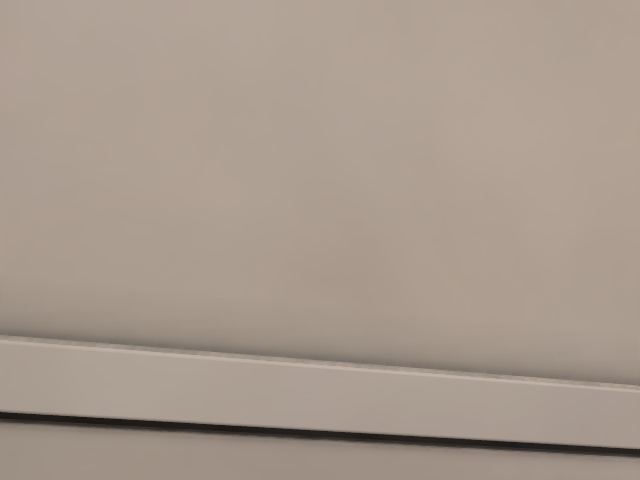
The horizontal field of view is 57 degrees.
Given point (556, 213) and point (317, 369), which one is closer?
point (317, 369)

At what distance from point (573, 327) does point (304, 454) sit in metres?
0.26

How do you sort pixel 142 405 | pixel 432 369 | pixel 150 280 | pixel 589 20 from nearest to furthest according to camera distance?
pixel 142 405, pixel 150 280, pixel 432 369, pixel 589 20

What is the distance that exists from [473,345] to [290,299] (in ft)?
0.53

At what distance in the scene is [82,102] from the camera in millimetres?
442

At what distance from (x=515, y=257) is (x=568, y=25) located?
21.2cm

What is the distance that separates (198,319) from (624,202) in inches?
15.13

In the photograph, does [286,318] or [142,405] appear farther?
[286,318]

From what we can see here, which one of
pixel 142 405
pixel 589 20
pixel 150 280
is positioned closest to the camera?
pixel 142 405

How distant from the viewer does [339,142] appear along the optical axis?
1.563 feet

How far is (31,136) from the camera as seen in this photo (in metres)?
0.43

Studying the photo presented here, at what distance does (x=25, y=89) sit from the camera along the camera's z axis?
435 millimetres

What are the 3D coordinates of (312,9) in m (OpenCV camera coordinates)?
(-0.006, -0.188, 0.476)

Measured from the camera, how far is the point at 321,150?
47.4 cm

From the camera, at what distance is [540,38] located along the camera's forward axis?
0.51 meters

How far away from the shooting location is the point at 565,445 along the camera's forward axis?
1.653 feet

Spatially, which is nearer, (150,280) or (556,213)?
(150,280)

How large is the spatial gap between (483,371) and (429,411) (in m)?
0.07

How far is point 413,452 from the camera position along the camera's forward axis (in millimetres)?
470

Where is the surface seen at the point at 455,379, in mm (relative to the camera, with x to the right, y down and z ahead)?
(107, 110, 462)

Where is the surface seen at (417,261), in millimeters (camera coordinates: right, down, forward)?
(81, 18, 485)

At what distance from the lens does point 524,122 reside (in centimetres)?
50.6

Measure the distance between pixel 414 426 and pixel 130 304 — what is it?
0.24 meters
